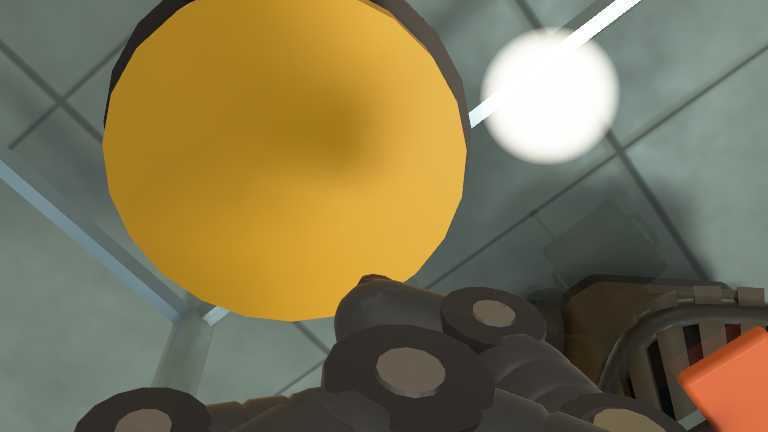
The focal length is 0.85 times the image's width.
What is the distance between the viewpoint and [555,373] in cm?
10.3

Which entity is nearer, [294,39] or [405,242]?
[294,39]

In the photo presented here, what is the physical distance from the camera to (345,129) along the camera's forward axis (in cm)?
17.8

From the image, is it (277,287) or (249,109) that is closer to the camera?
(249,109)

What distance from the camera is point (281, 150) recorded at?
0.179 metres

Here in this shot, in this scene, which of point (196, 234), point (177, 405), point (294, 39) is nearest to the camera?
point (177, 405)

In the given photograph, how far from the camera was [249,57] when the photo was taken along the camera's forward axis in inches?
6.60

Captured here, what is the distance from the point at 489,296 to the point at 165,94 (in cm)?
10.1

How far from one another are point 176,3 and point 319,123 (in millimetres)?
51

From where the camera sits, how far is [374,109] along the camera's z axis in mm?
176

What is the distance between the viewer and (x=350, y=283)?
0.652 feet

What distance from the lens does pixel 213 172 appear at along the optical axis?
0.180 meters

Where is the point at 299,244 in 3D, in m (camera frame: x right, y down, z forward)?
(-0.025, 0.008, 0.192)

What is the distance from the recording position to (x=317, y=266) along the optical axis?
0.640ft

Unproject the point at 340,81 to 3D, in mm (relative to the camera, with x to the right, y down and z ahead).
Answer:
(-12, -36, 172)

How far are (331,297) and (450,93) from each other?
72mm

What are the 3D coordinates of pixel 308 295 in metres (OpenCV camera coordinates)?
(-0.023, 0.024, 0.199)

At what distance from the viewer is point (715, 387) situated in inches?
10.55

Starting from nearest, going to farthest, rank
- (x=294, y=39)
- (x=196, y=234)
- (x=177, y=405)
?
(x=177, y=405) < (x=294, y=39) < (x=196, y=234)

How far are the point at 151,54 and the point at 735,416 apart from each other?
10.52 inches

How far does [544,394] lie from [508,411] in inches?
1.62

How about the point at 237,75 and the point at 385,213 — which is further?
the point at 385,213

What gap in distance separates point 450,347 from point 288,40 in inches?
4.63
